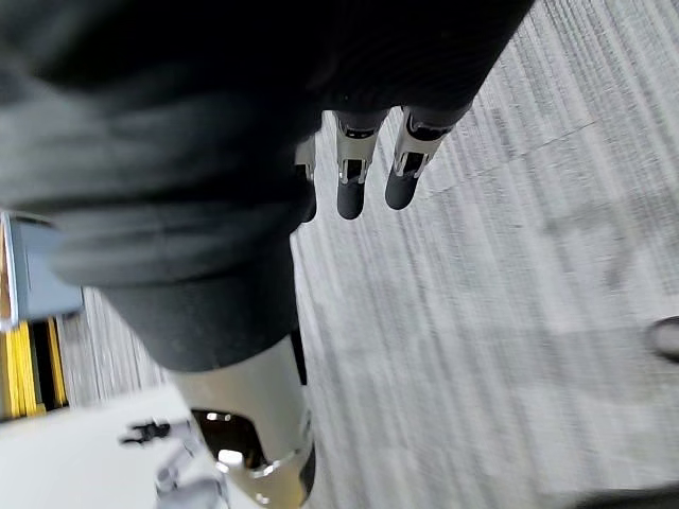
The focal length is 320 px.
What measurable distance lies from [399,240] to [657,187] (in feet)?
1.248

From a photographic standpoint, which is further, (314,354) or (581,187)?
(314,354)

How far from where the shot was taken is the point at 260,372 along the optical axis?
0.204 ft

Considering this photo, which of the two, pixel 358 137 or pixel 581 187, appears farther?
pixel 581 187

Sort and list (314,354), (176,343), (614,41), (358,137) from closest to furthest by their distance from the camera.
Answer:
(176,343), (358,137), (614,41), (314,354)

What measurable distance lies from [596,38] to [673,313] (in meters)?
0.386

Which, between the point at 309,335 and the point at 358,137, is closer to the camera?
the point at 358,137

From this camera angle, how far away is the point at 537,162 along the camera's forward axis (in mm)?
490

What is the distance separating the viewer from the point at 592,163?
0.448 meters

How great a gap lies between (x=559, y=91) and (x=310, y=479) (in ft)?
1.981

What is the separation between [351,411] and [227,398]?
0.773 meters

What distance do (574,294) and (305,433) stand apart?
0.537 m

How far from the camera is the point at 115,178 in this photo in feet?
0.143

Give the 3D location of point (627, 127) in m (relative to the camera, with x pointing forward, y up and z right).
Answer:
(0.422, 0.191, 0.400)

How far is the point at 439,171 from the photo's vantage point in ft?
1.948

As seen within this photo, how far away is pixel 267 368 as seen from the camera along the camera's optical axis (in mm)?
63

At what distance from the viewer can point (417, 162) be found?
14.4cm

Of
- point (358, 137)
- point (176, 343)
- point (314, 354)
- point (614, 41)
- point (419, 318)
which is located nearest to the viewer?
point (176, 343)

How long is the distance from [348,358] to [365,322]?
0.341 feet

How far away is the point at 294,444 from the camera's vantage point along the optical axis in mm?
72

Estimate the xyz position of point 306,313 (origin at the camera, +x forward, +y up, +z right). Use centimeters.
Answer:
(83.7, -11.5, -6.1)

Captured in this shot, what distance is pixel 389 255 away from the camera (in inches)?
26.65

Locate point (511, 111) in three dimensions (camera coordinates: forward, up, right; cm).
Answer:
(50.8, 25.1, 29.0)
